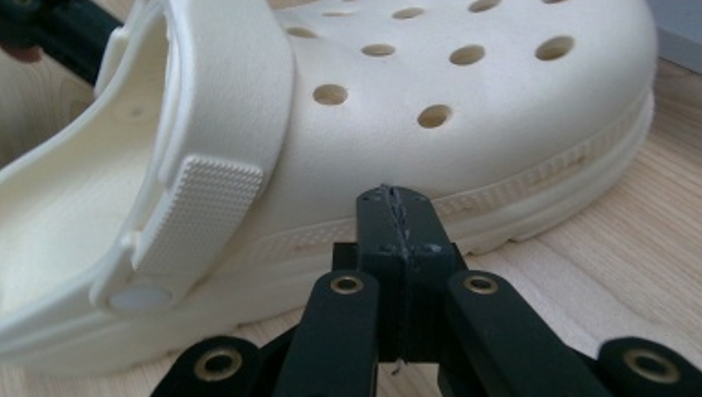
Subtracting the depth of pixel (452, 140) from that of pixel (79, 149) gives 1.9 inches.
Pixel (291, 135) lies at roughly 4.1 inches from the camera.
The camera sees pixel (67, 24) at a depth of 6.3 inches.
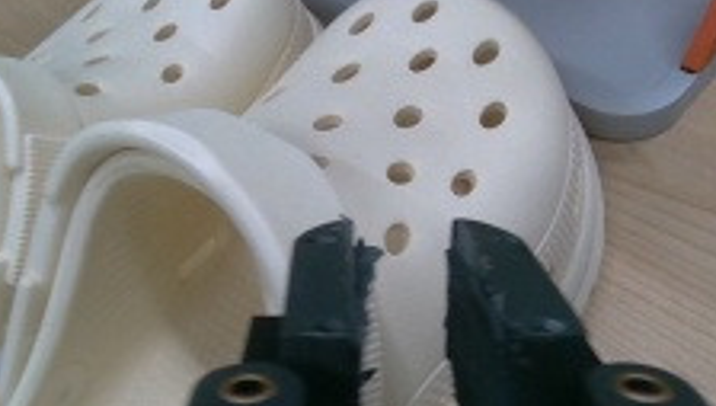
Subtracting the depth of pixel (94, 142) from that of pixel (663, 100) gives 3.7 inches.
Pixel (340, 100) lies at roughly 7.4 inches from the camera.
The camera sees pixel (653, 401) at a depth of 2.6 inches.
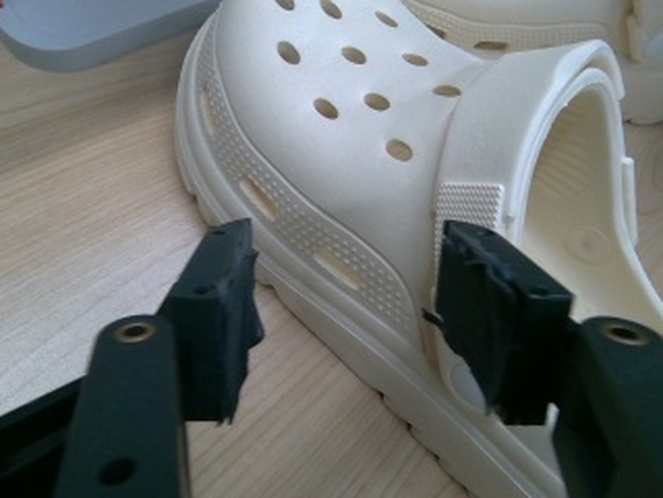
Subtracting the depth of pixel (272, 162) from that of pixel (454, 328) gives -1.9 inches.
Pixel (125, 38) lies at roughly 7.7 inches from the camera.
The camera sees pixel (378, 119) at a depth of 5.5 inches.
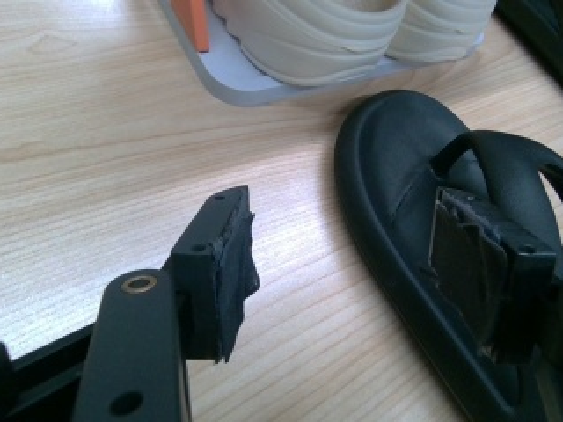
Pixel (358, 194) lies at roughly 7.4 inches from the camera.
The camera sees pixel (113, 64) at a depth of 7.9 inches.
